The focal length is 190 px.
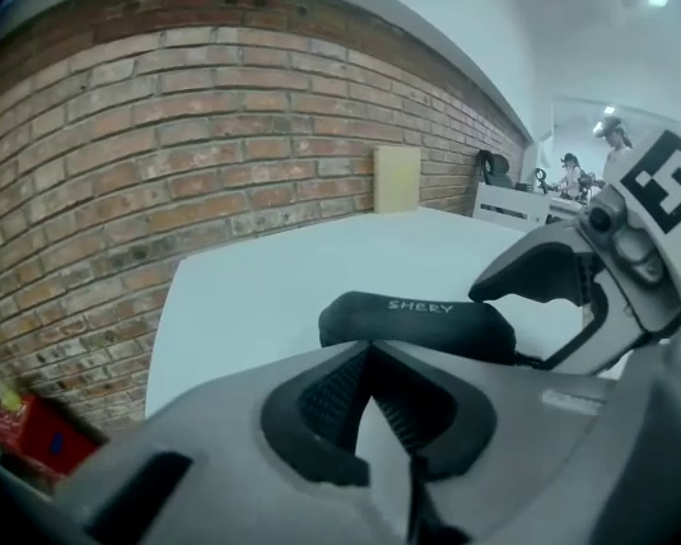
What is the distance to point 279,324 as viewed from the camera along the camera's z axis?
22.7 centimetres

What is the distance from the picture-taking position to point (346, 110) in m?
0.441

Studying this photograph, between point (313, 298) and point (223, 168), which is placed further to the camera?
point (223, 168)

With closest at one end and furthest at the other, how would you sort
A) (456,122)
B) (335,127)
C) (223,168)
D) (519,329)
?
1. (519,329)
2. (223,168)
3. (335,127)
4. (456,122)

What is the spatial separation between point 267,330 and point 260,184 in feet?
1.206

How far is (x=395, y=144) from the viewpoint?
576 millimetres

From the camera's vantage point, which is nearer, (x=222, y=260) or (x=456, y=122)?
(x=222, y=260)

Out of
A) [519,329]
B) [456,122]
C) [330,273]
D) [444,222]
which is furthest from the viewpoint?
[456,122]

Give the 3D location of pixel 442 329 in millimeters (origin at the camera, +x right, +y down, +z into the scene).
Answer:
(68, 40, 119)

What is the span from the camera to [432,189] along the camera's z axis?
77.7cm

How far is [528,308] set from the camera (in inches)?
7.66

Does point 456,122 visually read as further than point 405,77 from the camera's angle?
Yes

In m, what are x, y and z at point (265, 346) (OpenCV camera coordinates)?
(-0.080, 0.080, 0.198)

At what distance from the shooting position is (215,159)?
35.3 cm

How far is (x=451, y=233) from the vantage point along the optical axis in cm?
43.8

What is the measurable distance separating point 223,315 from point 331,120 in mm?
530

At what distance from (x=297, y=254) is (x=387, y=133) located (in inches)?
20.50

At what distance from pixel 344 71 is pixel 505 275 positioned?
64.2cm

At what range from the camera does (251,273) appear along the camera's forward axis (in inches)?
13.03

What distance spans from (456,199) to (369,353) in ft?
3.760

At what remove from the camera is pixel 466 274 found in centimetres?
28.3

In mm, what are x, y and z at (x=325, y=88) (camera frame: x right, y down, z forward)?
(-56, -490, 385)

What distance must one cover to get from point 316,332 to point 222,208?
1.256ft
